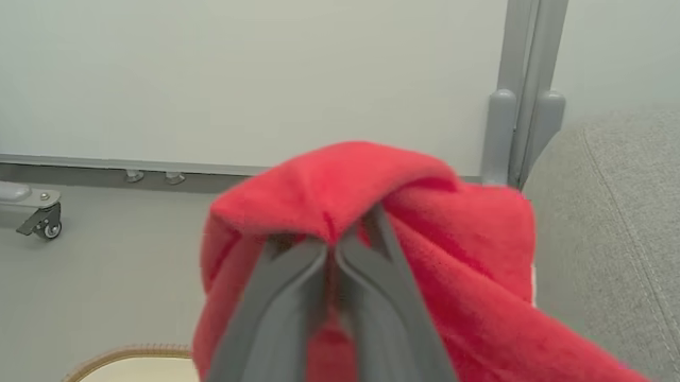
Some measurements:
Q: Is point 240,113 or is point 641,30 the farther one from the camera?
A: point 240,113
Q: Depth of point 66,11 from the viewer, in inches? Leave out the unit.
A: 31.0
Q: Does the camera see point 341,163 at a greater distance than point 460,48?
A: no
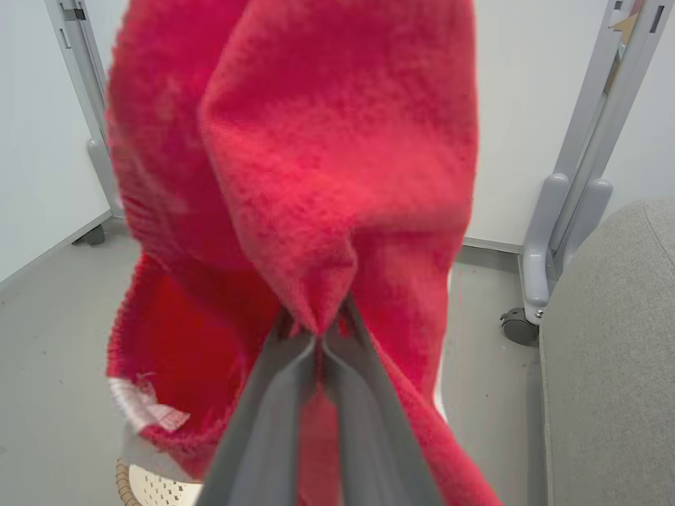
Q: Is point 584,427 or is point 663,184 the farther one from the camera?
A: point 663,184
Q: Depth of point 77,380 from the viewer, in inches? Leave out the unit.
A: 24.7
Q: Does the camera see point 553,395 at a greater distance than point 0,236?
A: no
